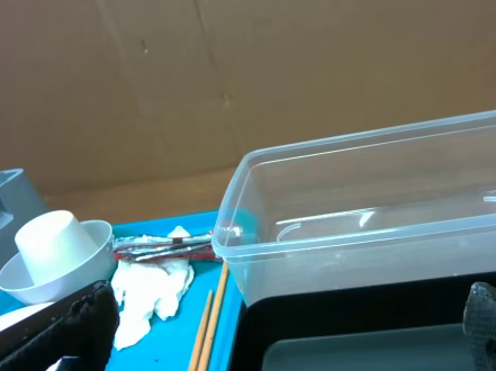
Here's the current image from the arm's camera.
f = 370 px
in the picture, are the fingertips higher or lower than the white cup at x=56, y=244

The fingertips are lower in the picture.

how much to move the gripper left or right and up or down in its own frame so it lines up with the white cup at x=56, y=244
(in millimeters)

The sideways and vertical offset from the gripper's axis to the white cup at x=56, y=244 is 242 millimeters to the left and 156 millimeters down.

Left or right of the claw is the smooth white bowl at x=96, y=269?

It's left for the smooth white bowl at x=96, y=269.

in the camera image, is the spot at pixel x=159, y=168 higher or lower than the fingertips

The spot at pixel x=159, y=168 is higher in the camera image.

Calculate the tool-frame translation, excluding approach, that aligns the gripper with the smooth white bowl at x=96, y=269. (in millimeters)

To line the gripper up with the smooth white bowl at x=96, y=269 in its own frame, it should move 209 millimeters to the left and 189 millimeters down.

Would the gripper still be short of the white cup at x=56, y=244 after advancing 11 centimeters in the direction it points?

Yep

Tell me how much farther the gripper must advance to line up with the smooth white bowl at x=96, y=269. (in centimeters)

23.6 centimeters or so.

